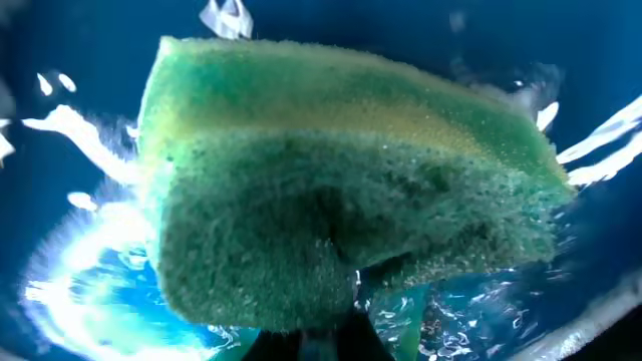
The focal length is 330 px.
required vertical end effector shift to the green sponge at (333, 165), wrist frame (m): 0.05 up
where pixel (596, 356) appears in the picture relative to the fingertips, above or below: below
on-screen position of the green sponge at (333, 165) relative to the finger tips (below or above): above
